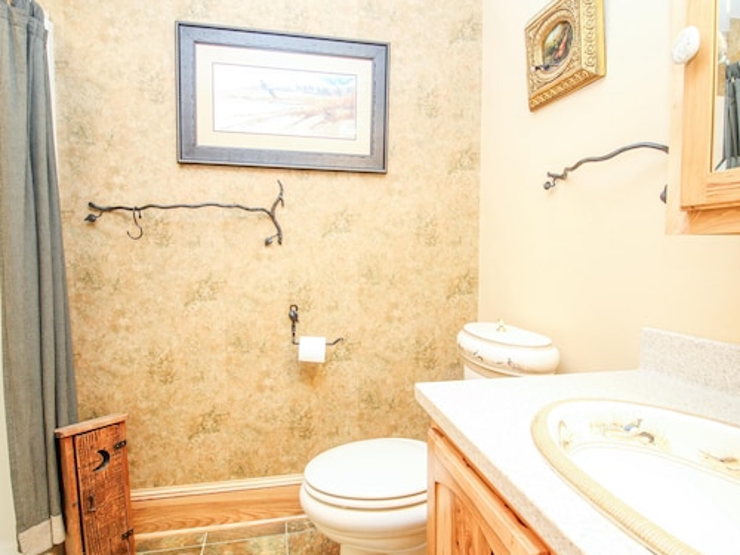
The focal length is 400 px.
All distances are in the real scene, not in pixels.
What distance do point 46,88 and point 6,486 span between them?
4.48 ft

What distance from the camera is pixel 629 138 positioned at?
3.57 ft

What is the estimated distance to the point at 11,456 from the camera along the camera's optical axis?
1.15 metres

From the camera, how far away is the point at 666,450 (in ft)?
2.20

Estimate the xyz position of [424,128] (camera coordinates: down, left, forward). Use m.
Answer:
(-0.65, -0.23, 1.78)

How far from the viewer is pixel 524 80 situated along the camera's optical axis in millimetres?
1529

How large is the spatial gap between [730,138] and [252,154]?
144cm

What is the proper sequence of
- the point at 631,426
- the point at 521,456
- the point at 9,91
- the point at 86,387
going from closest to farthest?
the point at 521,456 → the point at 631,426 → the point at 9,91 → the point at 86,387

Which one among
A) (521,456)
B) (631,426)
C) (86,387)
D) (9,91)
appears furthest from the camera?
(86,387)

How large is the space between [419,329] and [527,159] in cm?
81

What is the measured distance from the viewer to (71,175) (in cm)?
148

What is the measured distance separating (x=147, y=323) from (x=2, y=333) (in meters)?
0.44

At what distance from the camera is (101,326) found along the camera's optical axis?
59.5 inches

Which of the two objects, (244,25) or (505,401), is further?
(244,25)

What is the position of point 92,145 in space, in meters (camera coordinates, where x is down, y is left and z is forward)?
(-0.50, 1.06, 1.49)

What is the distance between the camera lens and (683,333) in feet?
3.05

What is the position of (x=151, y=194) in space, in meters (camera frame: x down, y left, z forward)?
(-0.33, 0.86, 1.55)

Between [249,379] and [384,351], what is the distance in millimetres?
593

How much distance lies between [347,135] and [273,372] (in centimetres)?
105

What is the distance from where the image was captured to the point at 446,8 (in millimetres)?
1772

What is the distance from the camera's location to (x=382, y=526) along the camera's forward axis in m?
1.06

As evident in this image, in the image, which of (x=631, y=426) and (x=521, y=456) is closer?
(x=521, y=456)

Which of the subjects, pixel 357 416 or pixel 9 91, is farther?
pixel 357 416
